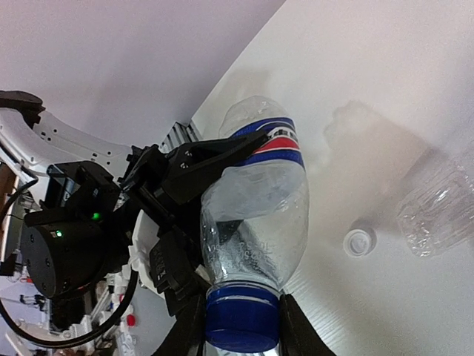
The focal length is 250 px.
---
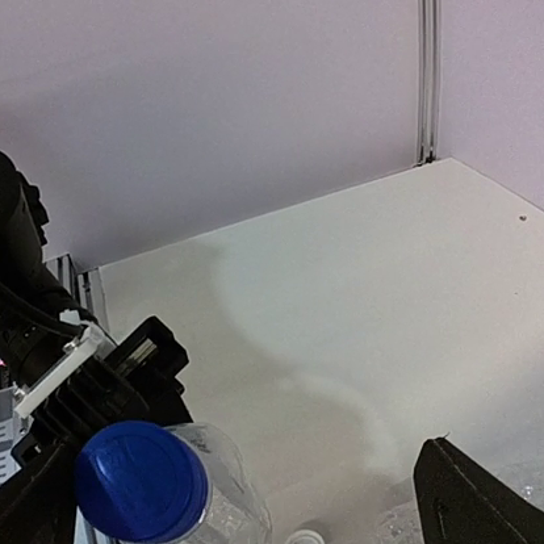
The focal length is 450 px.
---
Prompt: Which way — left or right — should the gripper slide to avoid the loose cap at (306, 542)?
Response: left

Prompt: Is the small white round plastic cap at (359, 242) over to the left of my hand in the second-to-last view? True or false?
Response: false

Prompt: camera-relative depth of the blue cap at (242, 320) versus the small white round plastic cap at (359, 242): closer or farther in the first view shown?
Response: closer

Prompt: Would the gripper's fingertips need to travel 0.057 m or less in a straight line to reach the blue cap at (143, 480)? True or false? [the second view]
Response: true

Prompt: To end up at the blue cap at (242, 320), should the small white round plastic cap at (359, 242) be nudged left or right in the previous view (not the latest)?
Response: left

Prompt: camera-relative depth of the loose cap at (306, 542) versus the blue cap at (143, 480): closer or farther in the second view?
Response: farther

